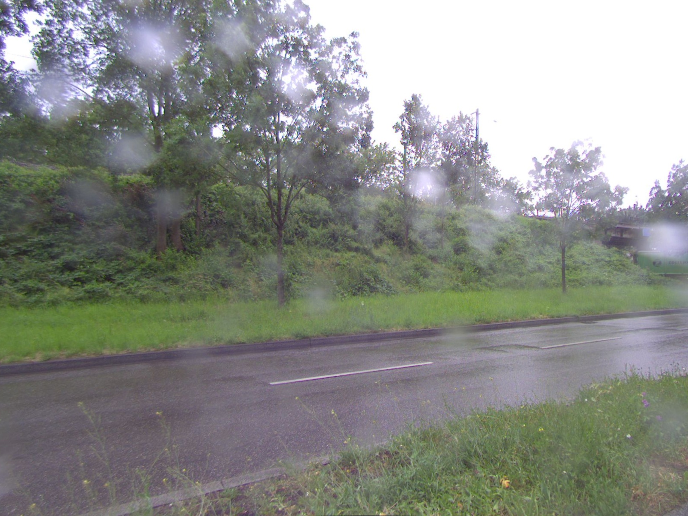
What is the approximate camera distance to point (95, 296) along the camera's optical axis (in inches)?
542

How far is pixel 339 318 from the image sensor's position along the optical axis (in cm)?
1111

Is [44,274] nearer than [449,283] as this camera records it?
Yes

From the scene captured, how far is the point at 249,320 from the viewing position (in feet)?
35.5

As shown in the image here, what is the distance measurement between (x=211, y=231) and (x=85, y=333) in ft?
35.6

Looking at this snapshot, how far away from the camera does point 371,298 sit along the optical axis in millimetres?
15525

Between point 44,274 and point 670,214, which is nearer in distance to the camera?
point 44,274

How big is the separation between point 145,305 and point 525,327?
1197 centimetres

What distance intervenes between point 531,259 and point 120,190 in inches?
938

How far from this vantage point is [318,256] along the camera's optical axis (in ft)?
66.2

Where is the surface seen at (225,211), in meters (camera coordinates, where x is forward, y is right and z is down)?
(11.25, -3.07, -1.15)

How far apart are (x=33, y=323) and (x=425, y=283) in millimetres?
14355

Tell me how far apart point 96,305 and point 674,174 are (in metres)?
33.8

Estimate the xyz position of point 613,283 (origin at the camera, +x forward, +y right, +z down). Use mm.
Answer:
(25203, 16683, 1491)

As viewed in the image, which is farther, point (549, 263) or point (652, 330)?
point (549, 263)

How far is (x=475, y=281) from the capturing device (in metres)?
20.8

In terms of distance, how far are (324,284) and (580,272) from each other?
17752 millimetres

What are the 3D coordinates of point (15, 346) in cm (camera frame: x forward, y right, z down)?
(781, -576, 150)

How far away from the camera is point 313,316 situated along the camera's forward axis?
12.2 metres

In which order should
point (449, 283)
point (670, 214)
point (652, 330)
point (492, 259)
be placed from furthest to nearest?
1. point (670, 214)
2. point (492, 259)
3. point (449, 283)
4. point (652, 330)

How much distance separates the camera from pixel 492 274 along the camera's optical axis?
23135mm

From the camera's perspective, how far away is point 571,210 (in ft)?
67.5

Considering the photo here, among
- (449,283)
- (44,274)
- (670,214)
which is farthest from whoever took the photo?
(670,214)
